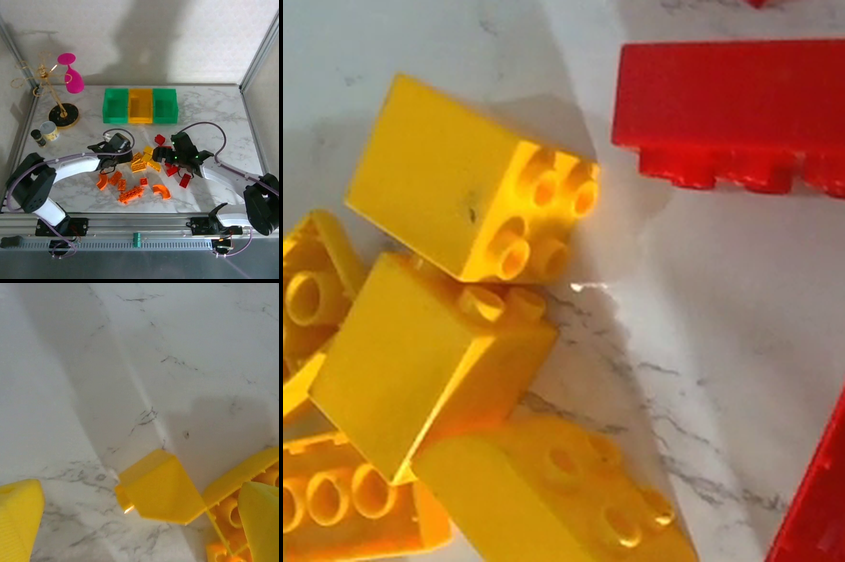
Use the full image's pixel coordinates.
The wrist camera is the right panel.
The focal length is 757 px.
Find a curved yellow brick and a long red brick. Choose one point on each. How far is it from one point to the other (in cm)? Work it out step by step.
Curved yellow brick: at (571, 547), depth ≈ 13.8 cm
Long red brick: at (801, 96), depth ≈ 12.5 cm
Difference in the image plane ≈ 8.9 cm
Depth difference = 13.8 - 12.5 = 1.3 cm
Total distance = sqrt(difference in the image plane^2 + depth difference^2) = sqrt(8.9^2 + 1.3^2) = 9.0 cm
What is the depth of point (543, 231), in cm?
16.7
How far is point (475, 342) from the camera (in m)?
0.150
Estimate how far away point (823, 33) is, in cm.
15.6
